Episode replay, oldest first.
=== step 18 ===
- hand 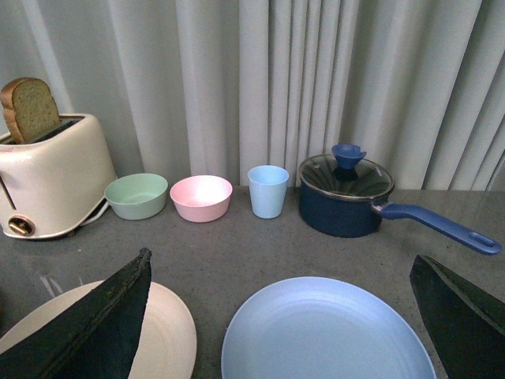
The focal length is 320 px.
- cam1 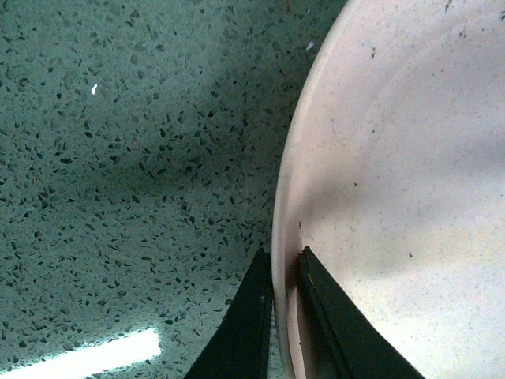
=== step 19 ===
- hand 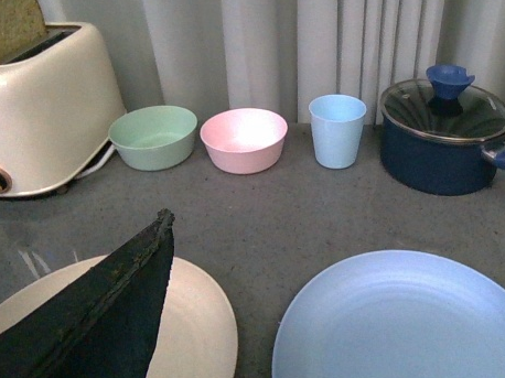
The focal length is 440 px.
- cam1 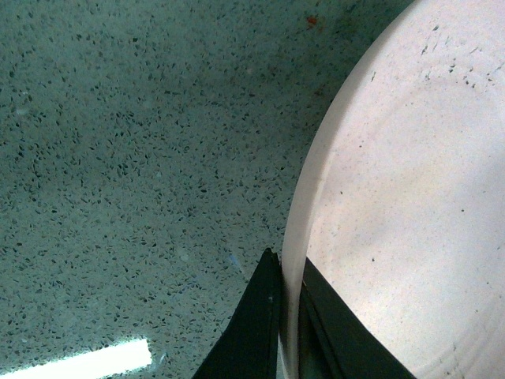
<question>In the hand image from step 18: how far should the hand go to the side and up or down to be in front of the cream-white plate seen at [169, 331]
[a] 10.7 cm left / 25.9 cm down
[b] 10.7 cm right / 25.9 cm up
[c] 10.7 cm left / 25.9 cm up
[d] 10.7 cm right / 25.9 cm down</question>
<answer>[a]</answer>
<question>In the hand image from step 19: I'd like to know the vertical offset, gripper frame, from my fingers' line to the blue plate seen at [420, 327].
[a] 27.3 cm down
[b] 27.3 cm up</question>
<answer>[a]</answer>
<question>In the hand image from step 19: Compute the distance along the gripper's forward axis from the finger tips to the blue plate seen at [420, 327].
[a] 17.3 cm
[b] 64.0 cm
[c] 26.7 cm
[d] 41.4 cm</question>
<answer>[a]</answer>
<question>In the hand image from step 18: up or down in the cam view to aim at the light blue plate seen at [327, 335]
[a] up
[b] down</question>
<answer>[b]</answer>
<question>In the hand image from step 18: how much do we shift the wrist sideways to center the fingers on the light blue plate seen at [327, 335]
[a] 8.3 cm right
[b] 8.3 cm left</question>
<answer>[a]</answer>
